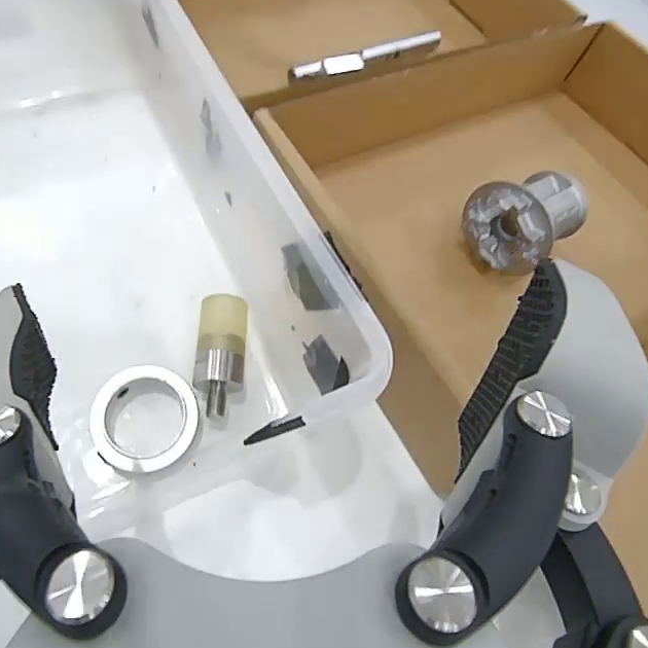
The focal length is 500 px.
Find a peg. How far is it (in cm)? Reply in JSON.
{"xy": [219, 344], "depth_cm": 24.9}
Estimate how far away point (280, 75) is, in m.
0.388
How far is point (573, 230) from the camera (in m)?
0.306
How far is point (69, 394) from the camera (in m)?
0.242
